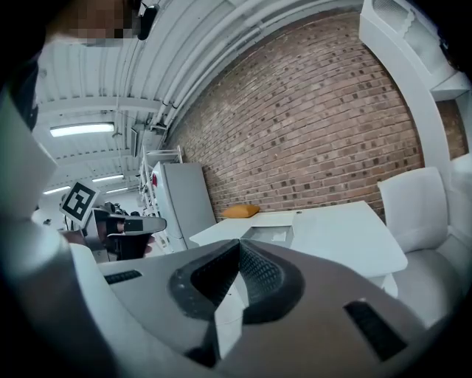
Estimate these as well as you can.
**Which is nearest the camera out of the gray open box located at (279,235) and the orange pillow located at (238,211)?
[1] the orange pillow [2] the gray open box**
[2]

